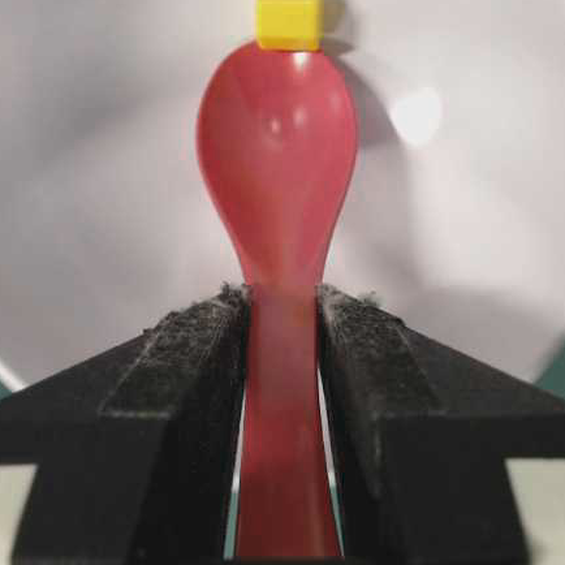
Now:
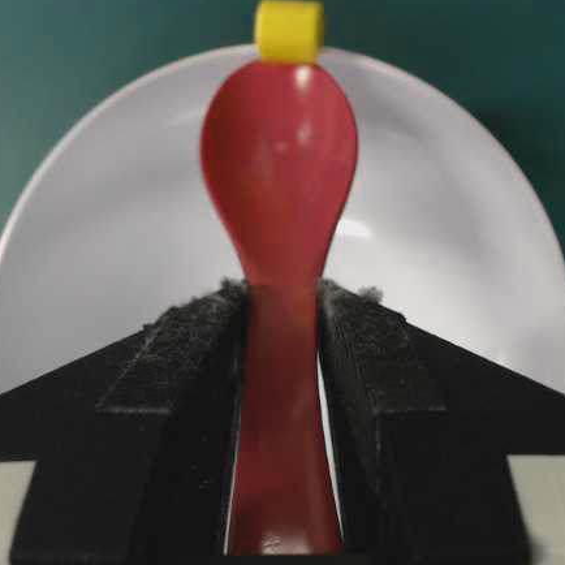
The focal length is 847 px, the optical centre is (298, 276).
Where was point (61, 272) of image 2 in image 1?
out of view
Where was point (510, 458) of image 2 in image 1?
on the gripper
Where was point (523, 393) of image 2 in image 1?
on the gripper
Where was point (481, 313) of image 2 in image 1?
[519, 79]
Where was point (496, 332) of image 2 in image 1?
[539, 104]
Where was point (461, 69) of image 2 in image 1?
out of view
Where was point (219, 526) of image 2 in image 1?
moved
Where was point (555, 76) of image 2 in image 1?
out of view
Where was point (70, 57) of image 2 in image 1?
out of view
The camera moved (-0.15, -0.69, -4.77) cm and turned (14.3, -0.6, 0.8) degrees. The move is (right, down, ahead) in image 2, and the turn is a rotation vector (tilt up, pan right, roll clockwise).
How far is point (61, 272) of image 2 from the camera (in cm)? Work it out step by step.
Match in image 1: out of view, so can't triangulate
Depth by eye ≈ 24.1 cm
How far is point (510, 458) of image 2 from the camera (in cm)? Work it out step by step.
Match in image 1: it moves with the camera, so can't triangulate
Depth by eye ≈ 7.9 cm
